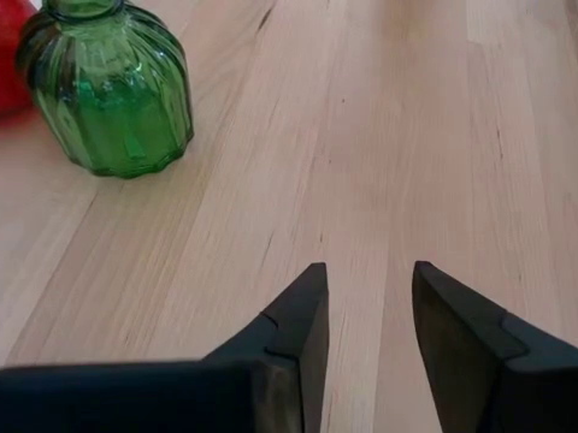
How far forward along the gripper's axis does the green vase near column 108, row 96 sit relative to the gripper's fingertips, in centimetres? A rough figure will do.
6 centimetres
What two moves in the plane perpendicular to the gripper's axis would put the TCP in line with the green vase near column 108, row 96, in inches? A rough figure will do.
4 inches left and 2 inches up
